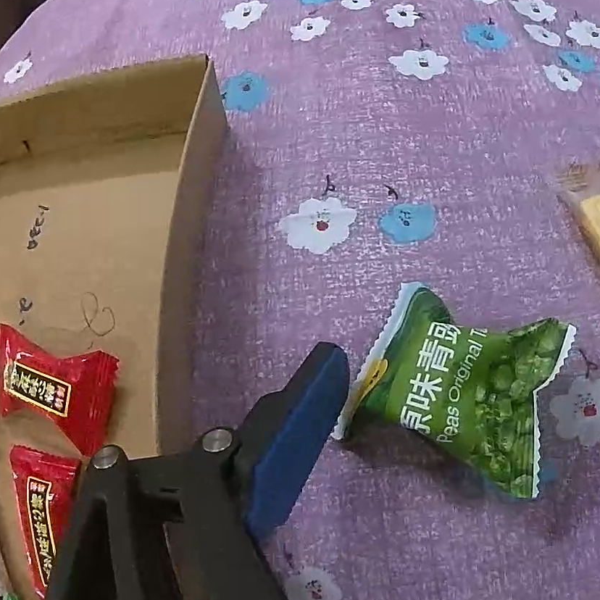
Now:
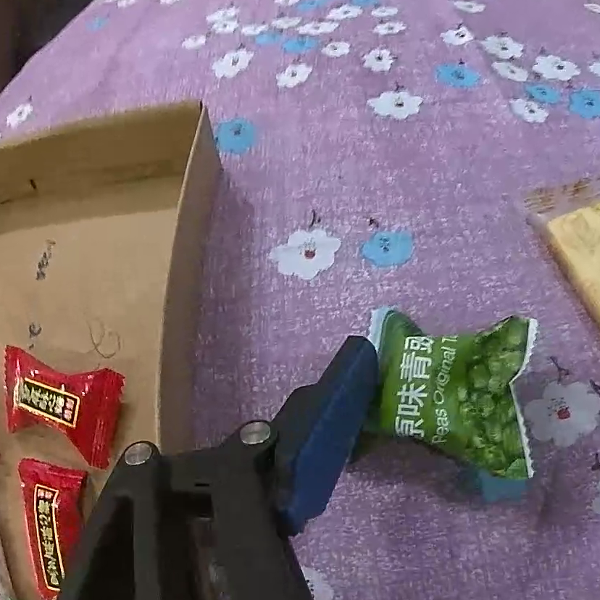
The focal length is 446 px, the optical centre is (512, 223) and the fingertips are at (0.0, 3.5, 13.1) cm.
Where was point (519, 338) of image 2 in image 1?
[552, 343]
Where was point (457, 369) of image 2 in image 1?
[480, 367]
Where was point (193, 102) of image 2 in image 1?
[198, 57]
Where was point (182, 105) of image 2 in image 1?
[188, 60]
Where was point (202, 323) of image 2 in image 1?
[203, 300]
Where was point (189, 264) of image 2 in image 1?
[189, 238]
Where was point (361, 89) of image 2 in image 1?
[383, 45]
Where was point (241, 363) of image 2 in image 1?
[246, 344]
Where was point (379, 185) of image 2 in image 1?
[400, 151]
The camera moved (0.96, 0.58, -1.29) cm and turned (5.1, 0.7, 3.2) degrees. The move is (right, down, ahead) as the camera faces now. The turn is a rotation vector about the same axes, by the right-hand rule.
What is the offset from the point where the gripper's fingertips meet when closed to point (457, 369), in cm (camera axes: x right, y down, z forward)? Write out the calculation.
Same point in image 1: (480, 367)
Lens distortion: small
With the camera's turn undone = (480, 367) rotated by (-5.1, -0.7, -3.2) degrees = (483, 414)
Parallax in y = 414 − 369 = 45 px
Pixels from centre = 414 − 223 = 191 px
Depth = (focal length × move down − pixels from centre × move ahead) / parallax = (446 × 0.58 − 191 × (-1.29)) / 45 = (258.68 − (-246.39)) / 45 = 505.07 / 45 = 11.2 cm
Right of the camera = (x − centre x) × depth / focal length = (457 − 512) × 11.2 / 446 = -1.4 cm
Down from the camera = (y − centre y) × depth / focal length = (369 − 223) × 11.2 / 446 = 3.7 cm
From the fingertips = (right, down, depth) − fingertips = (-1.4, 3.7, 11.2) − (0.0, 3.5, 13.1) = (-1.4, 0.2, -1.9) cm
Would the fingertips close on that exact spot? yes
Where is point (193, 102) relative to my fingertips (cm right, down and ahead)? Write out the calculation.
Same point in image 1: (198, 57)
Lens distortion: too large to triangulate
Depth by eye ≈ 14.4 cm
Right of the camera ≈ -13.2 cm
Down from the camera ≈ -5.0 cm
From the fingertips = (right, down, depth) − fingertips = (-13.2, -5.0, 14.4) − (0.0, 3.5, 13.1) = (-13.2, -8.5, 1.3) cm
Would the fingertips close on that exact spot? no
